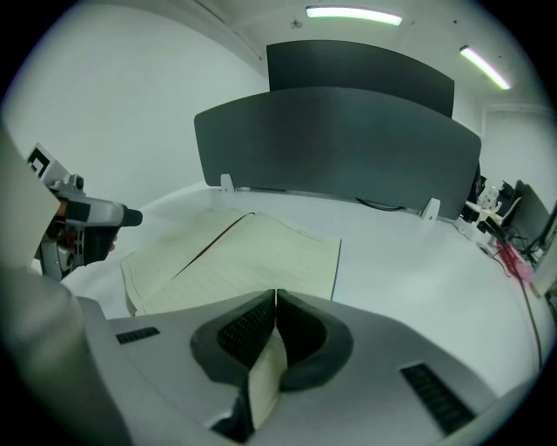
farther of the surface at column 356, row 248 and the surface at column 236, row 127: The surface at column 236, row 127.
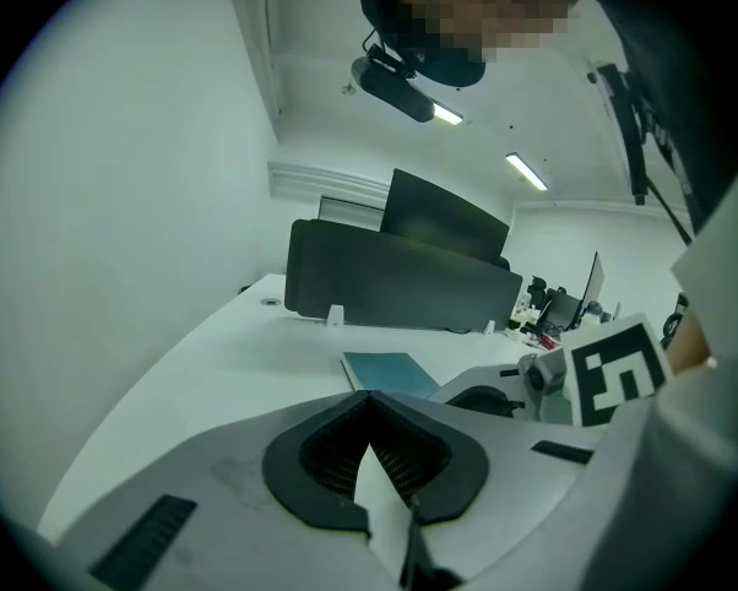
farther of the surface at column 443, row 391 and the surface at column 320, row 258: The surface at column 320, row 258.
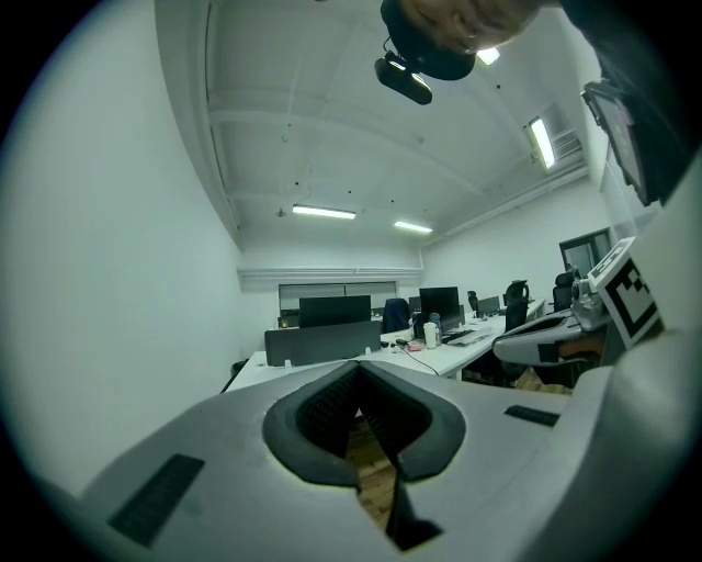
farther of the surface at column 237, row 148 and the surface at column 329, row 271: The surface at column 329, row 271.
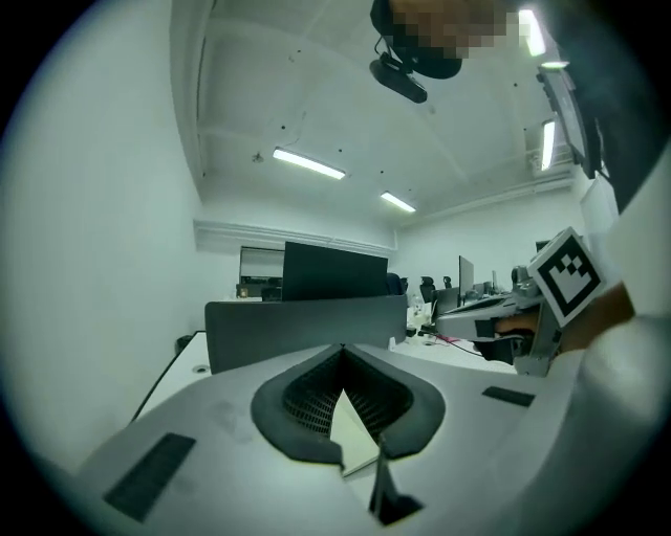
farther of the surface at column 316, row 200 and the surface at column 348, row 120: The surface at column 316, row 200.
